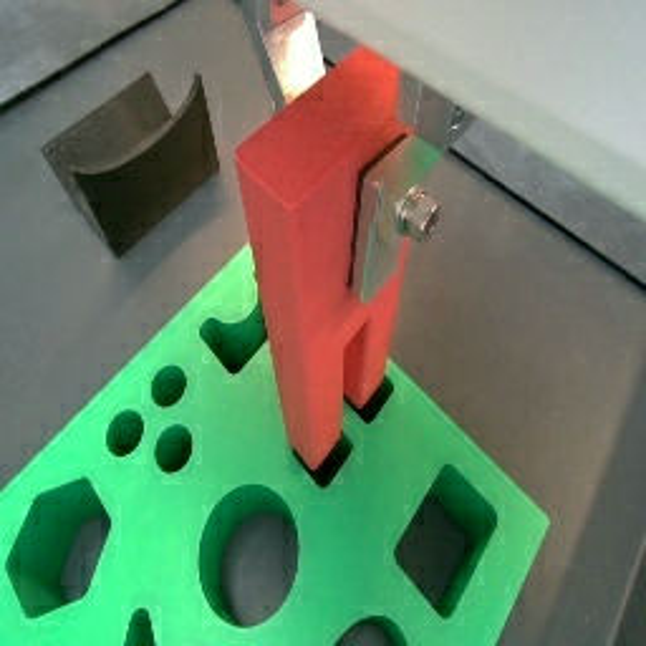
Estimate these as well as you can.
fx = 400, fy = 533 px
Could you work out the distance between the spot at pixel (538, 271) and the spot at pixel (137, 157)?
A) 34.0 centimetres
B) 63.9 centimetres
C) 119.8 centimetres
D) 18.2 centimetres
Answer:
A
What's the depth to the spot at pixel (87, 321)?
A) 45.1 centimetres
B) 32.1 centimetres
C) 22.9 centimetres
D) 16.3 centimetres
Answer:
B
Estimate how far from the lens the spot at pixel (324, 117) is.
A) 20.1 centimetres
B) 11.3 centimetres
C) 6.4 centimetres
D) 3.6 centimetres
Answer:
B
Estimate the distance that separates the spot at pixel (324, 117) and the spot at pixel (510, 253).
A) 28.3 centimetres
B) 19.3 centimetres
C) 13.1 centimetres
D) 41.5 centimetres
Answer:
A
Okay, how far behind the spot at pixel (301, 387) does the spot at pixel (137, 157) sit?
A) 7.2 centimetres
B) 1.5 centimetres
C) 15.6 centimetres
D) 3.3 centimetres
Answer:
C
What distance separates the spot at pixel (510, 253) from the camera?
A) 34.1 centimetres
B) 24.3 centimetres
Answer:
A
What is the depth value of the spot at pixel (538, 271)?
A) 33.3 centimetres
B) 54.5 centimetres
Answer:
A
